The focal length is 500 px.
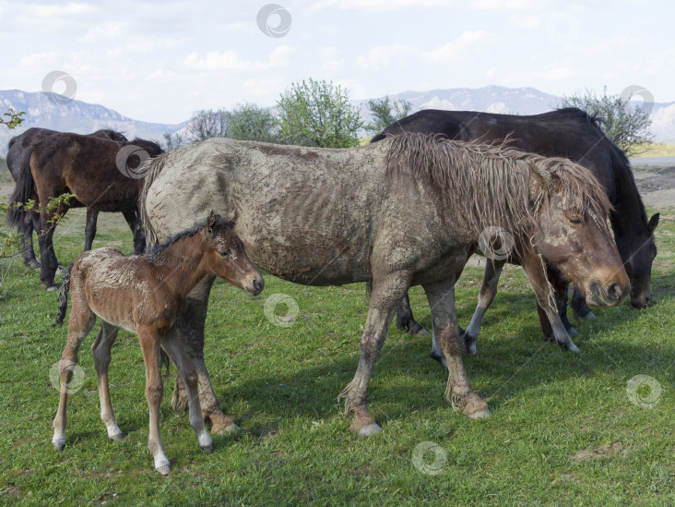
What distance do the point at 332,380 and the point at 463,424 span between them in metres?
1.74

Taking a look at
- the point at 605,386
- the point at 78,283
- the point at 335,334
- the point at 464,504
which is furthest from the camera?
the point at 335,334

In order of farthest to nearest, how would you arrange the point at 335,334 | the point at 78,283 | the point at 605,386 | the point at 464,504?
the point at 335,334 > the point at 605,386 > the point at 78,283 > the point at 464,504

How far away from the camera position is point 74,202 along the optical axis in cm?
1188

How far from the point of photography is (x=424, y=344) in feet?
24.1

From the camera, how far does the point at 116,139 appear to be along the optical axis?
502 inches

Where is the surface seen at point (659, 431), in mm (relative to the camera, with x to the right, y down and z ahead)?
(2963, 1636, 4655)

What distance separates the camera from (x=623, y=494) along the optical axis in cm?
382

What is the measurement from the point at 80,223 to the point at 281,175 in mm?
16262

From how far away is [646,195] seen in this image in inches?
930

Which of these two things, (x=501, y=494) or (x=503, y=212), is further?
(x=503, y=212)

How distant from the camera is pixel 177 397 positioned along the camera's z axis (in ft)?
17.4

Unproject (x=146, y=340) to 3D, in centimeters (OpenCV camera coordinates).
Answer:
(-164, 74, 431)

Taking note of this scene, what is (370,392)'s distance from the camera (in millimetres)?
5776

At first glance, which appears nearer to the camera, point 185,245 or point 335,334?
point 185,245

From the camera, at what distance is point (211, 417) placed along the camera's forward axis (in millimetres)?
4967

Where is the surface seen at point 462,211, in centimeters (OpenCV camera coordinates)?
(123, -42, 499)

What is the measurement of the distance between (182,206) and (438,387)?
11.4 ft

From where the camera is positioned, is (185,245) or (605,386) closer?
(185,245)

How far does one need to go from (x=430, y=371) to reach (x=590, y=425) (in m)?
1.98

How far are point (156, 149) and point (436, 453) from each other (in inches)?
402

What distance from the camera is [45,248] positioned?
1017 cm

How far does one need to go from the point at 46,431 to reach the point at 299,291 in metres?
5.93
